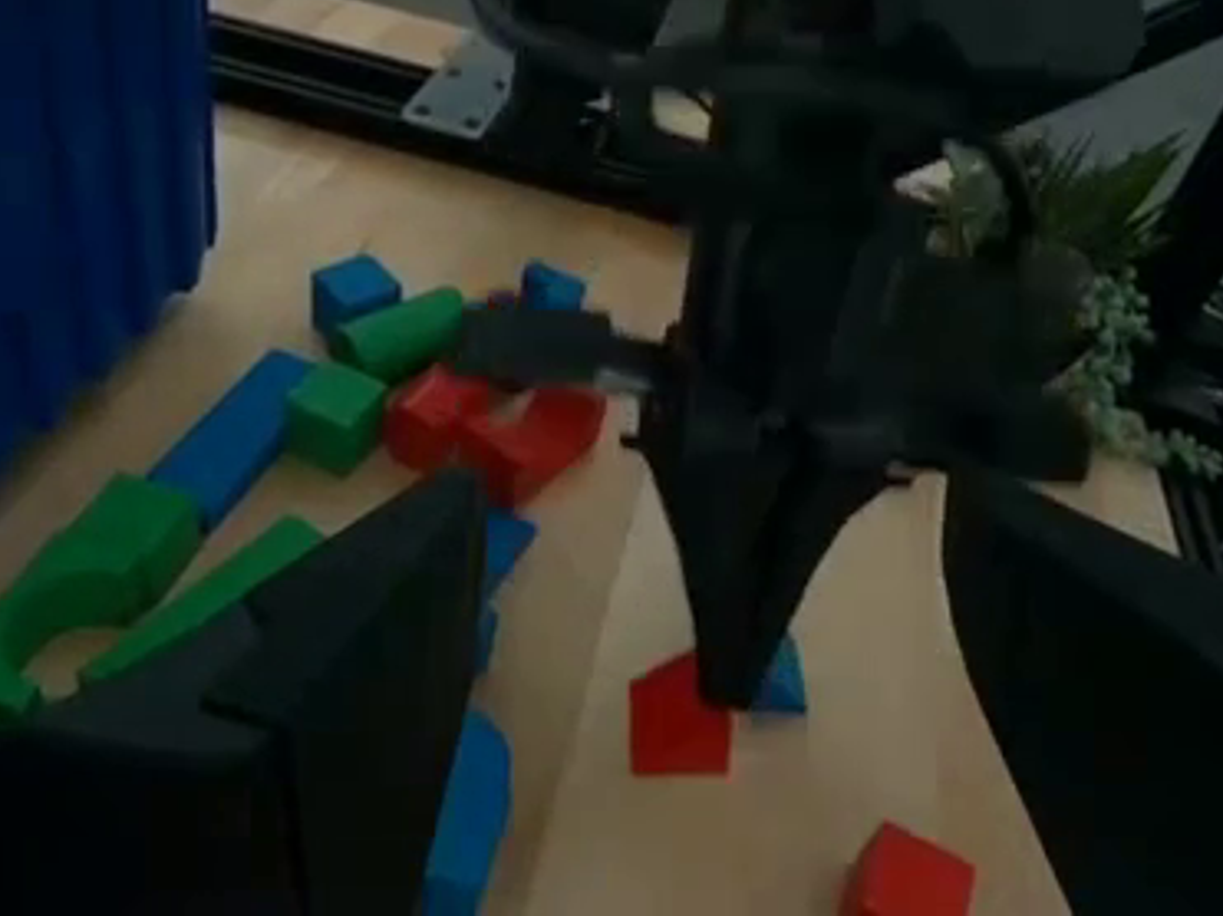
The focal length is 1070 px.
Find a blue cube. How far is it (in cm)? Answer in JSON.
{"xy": [351, 288], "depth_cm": 47.7}
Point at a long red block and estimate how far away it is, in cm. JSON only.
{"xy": [426, 416], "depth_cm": 43.0}
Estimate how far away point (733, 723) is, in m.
0.38
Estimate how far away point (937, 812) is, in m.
0.37
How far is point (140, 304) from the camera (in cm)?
43.5
